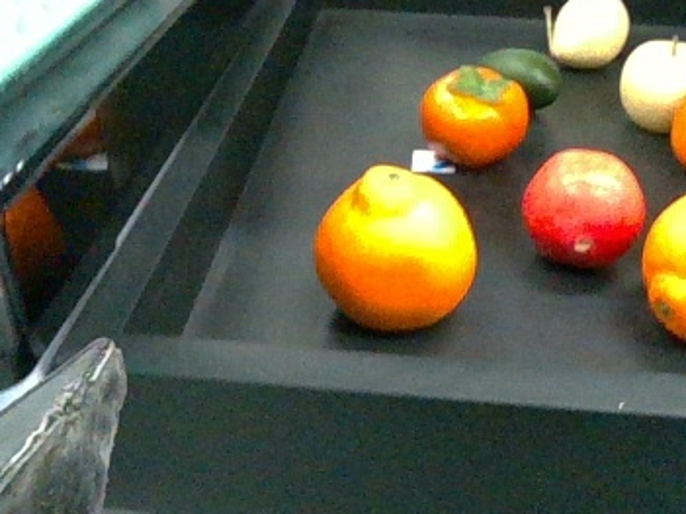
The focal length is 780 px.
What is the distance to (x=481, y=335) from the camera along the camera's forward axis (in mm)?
465

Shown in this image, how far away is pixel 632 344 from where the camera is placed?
0.457 m

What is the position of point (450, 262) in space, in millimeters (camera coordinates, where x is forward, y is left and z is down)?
(438, -60, 3)

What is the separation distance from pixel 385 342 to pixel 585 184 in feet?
0.547

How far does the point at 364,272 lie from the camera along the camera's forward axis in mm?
434

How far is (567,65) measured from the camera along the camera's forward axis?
0.808 m

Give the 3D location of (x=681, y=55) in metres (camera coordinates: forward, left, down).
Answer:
(0.682, -0.304, -0.181)

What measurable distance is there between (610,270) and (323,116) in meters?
0.310

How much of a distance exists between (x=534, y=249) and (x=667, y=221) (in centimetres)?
10.9

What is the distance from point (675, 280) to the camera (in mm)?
438

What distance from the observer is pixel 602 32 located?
789 millimetres

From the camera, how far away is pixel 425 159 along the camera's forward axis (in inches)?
26.03

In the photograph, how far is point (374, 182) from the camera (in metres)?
0.441

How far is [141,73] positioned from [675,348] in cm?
34.1

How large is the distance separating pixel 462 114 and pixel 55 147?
0.371 metres

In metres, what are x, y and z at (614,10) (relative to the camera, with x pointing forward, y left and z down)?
(0.796, -0.285, -0.259)

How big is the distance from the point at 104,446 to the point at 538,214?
1.454ft

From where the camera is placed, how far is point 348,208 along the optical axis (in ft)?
1.477
